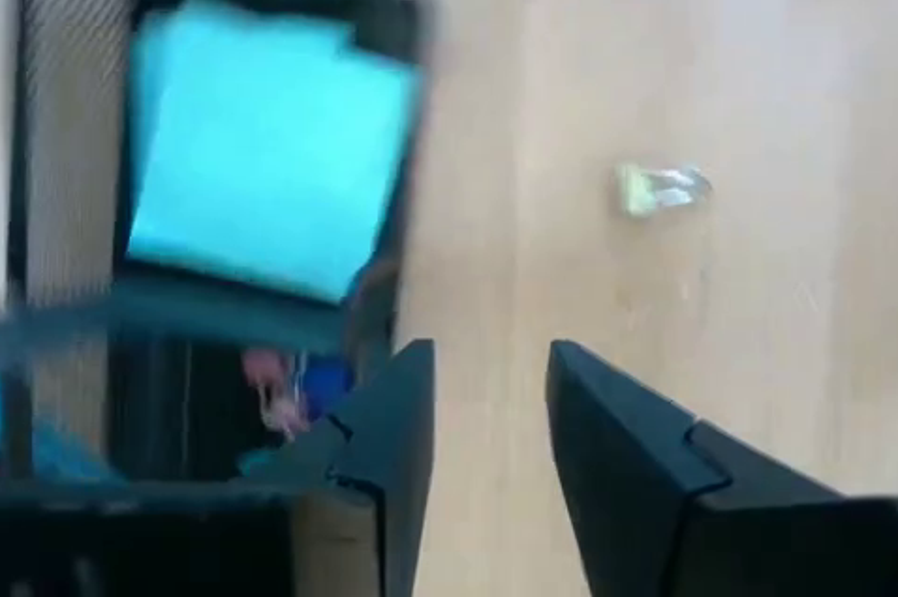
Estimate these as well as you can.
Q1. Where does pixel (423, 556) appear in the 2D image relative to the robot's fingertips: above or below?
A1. In the 2D image, pixel (423, 556) is below the robot's fingertips.

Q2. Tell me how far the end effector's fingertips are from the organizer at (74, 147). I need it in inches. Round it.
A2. I estimate 7 in.

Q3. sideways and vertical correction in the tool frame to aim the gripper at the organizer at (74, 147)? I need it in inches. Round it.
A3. Move 5 in to the left and 1 in up.

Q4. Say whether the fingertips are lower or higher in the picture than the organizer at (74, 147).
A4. The fingertips are lower in the picture.

